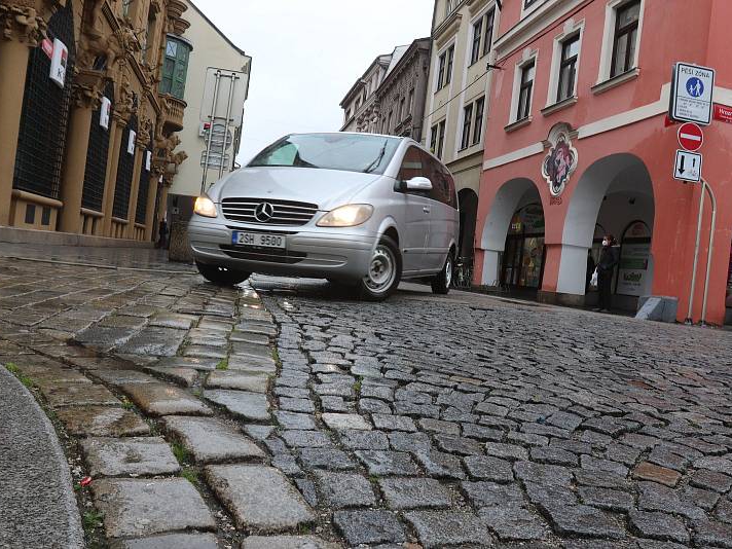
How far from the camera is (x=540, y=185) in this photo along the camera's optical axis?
17567mm

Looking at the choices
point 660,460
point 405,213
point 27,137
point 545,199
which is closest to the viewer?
point 660,460

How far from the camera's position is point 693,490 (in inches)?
83.1

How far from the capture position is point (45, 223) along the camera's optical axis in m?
13.8

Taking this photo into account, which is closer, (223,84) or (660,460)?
(660,460)

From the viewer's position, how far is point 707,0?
478 inches

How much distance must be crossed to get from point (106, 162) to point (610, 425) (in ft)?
57.3

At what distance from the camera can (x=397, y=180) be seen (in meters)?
7.33

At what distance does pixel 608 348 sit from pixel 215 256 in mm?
3730

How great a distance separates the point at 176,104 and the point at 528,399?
94.5ft

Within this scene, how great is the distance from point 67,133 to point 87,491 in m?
15.1

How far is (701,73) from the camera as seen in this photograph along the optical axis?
11.3 meters

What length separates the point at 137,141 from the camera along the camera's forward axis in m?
22.1

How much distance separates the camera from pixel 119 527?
1.44 meters

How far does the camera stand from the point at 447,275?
1016cm

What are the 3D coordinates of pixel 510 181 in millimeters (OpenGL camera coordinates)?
(4096, 2637, -19481)

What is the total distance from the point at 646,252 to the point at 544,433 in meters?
17.4

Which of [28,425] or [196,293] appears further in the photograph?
[196,293]

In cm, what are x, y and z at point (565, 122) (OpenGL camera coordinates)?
(473, 358, -1622)

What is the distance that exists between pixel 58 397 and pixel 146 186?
25108 mm

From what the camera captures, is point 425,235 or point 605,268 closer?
point 425,235

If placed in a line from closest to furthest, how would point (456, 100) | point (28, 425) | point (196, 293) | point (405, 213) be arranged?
point (28, 425), point (196, 293), point (405, 213), point (456, 100)

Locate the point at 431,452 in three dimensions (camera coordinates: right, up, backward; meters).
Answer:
(0.21, -0.58, -2.25)
